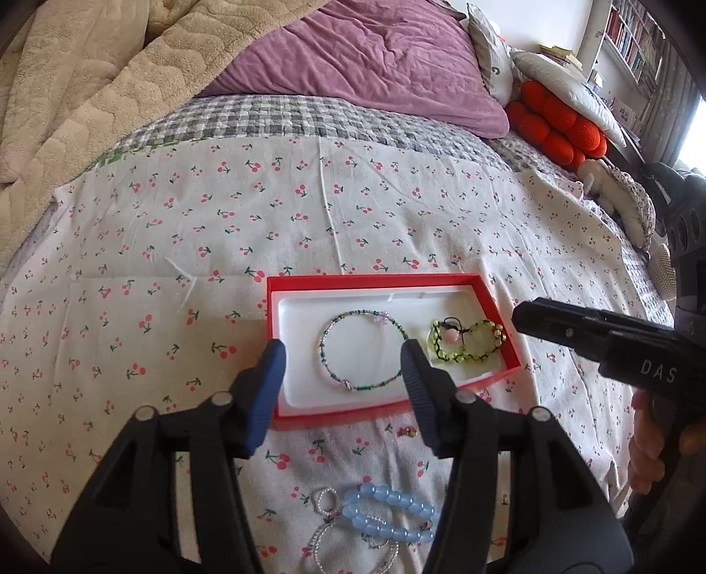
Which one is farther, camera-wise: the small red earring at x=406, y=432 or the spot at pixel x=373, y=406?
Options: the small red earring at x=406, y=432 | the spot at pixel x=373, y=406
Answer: the small red earring at x=406, y=432
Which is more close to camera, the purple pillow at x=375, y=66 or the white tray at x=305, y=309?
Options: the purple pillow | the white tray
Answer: the white tray
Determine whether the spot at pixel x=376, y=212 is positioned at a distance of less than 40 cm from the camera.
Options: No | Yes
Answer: Yes
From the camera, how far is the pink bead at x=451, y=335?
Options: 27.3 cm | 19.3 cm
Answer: 19.3 cm
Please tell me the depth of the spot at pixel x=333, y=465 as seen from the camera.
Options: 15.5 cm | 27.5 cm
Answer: 15.5 cm
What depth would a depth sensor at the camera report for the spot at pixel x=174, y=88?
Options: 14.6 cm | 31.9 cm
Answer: 31.9 cm
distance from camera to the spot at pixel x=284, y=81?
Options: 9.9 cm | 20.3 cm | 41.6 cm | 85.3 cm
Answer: 41.6 cm
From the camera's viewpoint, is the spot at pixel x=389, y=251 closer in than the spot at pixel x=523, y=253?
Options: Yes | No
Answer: Yes
